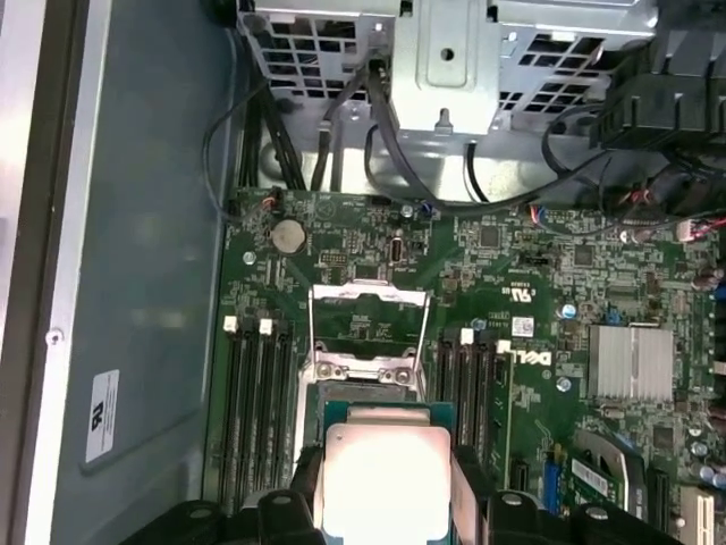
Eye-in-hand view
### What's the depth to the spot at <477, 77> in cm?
Roughly 20 centimetres

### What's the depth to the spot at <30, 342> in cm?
Roughly 12 centimetres

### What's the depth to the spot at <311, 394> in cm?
Roughly 27 centimetres

